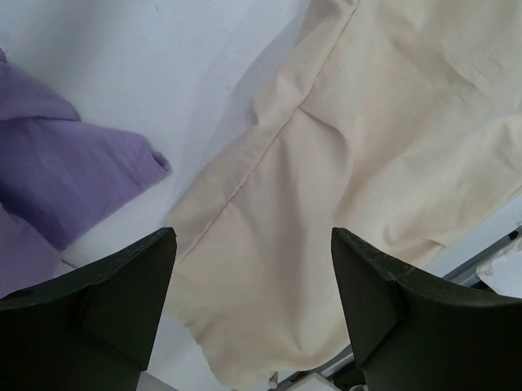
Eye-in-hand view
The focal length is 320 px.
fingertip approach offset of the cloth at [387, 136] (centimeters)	10.6
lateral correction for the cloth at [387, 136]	right
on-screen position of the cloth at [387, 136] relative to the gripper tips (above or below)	above
